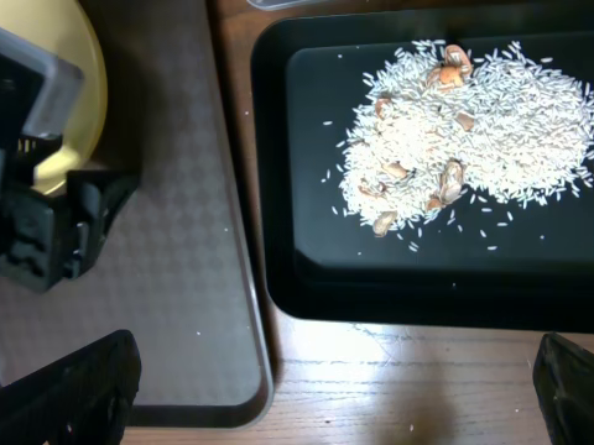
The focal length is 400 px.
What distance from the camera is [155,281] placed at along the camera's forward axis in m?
0.339

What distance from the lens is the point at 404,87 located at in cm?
25.0

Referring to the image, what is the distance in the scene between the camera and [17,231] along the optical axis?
228 millimetres

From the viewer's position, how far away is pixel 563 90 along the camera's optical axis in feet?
0.748

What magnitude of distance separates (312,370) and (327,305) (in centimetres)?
7.1

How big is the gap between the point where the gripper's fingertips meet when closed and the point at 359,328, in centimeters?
22.0

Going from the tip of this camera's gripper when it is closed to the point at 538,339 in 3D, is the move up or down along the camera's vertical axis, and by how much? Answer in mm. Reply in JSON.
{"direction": "down", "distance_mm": 50}

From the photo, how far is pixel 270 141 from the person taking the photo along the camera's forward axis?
26.6cm

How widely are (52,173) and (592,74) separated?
1.215 ft

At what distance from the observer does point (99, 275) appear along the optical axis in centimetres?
35.1

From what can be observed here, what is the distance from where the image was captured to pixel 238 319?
32.8cm

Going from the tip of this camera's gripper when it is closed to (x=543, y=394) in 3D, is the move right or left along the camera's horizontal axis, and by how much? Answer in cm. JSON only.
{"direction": "right", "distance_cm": 4.9}

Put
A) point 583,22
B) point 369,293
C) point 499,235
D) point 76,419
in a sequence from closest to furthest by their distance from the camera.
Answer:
point 76,419
point 583,22
point 499,235
point 369,293

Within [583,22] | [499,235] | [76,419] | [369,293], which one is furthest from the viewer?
[369,293]

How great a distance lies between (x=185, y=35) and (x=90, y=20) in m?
0.073

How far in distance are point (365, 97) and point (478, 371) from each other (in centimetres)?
21.7

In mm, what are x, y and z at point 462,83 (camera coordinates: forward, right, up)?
(240, 103, 87)

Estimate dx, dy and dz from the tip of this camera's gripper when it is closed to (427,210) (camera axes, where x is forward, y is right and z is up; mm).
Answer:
(173, 81, 42)

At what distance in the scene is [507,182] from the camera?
0.249 metres

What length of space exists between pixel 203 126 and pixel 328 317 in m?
0.162

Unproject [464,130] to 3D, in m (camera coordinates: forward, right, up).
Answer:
(0.247, 0.107, 0.059)

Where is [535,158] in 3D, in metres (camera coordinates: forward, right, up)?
(0.241, 0.151, 0.040)

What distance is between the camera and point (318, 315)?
0.913ft

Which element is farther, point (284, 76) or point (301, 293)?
point (301, 293)

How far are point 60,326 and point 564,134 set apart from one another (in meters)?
0.428

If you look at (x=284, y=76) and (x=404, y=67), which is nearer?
(x=404, y=67)

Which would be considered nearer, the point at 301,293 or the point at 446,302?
the point at 446,302
